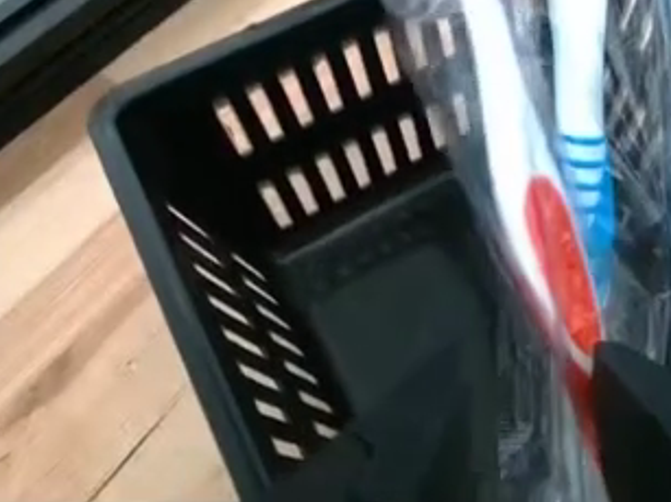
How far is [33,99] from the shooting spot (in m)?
0.21

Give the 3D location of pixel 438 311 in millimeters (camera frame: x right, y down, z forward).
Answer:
(23, 14, 159)

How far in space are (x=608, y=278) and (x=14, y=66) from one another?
163 millimetres

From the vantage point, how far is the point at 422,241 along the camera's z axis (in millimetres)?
167

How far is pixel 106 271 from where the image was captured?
184 mm

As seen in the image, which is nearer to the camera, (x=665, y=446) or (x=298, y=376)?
(x=665, y=446)

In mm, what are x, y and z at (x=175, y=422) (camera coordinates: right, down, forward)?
(-34, 37, 162)

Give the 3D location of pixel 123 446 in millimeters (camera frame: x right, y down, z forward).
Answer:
(-44, 42, 162)

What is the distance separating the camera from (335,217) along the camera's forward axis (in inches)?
6.65

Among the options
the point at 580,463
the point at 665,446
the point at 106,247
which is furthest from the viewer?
the point at 106,247

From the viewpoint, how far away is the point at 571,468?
0.10m

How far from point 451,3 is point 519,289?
0.05 m

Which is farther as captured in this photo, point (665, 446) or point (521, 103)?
point (521, 103)

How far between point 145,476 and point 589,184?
11.0 cm

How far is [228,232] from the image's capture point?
0.15 meters

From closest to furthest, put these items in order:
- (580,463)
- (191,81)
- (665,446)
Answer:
(665,446), (580,463), (191,81)

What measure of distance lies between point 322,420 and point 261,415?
0.03m

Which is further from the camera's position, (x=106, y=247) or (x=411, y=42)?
(x=106, y=247)

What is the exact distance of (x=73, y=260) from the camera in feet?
0.61

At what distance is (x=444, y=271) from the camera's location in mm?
163

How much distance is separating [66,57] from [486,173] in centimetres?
14.4

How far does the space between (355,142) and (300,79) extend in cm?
2.1

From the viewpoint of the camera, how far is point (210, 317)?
0.378 ft
